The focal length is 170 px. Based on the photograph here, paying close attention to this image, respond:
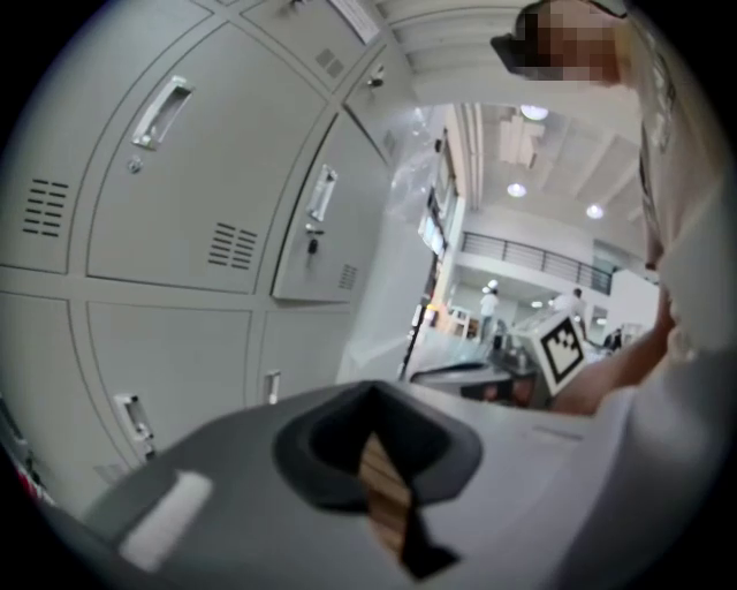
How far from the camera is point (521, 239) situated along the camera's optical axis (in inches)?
178.33

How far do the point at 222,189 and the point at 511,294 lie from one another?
21.793ft

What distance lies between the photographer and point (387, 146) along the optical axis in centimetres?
42.5

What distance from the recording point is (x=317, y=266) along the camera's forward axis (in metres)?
0.35

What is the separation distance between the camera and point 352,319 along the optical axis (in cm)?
55.1

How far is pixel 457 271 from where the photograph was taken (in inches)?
227.67

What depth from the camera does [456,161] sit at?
3515mm

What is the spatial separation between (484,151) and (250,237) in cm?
586.1

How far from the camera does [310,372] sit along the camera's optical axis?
445 mm

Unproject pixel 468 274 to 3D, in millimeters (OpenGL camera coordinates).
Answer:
(3417, 757, -5602)

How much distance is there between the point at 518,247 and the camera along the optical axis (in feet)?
15.03

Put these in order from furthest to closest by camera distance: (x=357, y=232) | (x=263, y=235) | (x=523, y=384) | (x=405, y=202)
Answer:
(x=405, y=202) > (x=357, y=232) > (x=263, y=235) > (x=523, y=384)

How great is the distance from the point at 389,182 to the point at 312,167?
1.007 feet

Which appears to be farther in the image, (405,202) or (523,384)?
(405,202)

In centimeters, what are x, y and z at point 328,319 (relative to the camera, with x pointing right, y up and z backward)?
(-11.3, -6.3, -45.3)

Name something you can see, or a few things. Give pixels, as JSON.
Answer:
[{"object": "lockers", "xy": [173, 209]}, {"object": "bright hall", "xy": [489, 307]}]

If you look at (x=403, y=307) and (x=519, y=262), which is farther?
(x=519, y=262)

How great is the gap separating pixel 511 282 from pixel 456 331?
2738 millimetres
